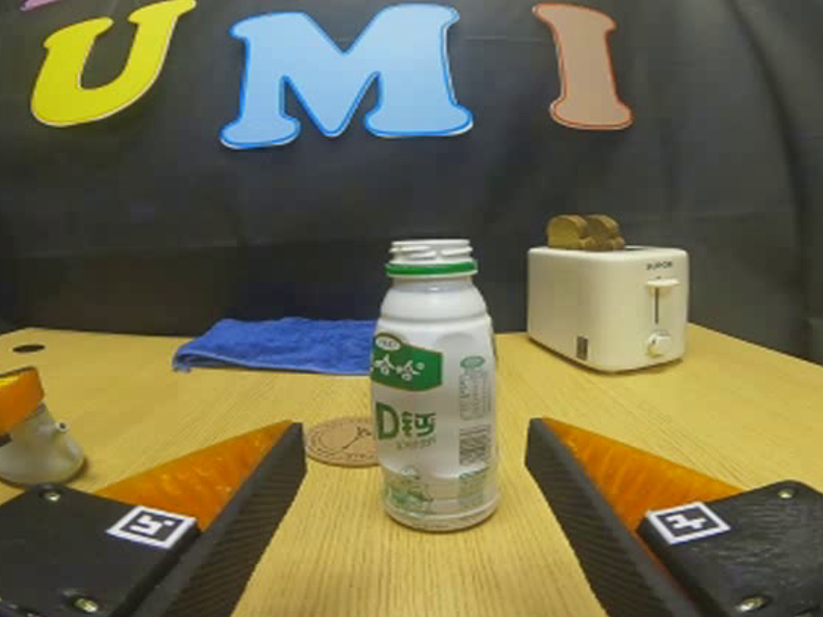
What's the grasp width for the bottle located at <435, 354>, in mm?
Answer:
My estimate is 53 mm.
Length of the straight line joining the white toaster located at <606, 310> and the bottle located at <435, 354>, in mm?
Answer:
Estimated: 294 mm.
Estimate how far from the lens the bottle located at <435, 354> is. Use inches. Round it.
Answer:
I'd say 8 in.
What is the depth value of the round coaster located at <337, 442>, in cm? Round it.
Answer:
About 32 cm.
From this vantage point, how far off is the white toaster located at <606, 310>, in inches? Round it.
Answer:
The camera is 17 in from the white toaster located at <606, 310>.
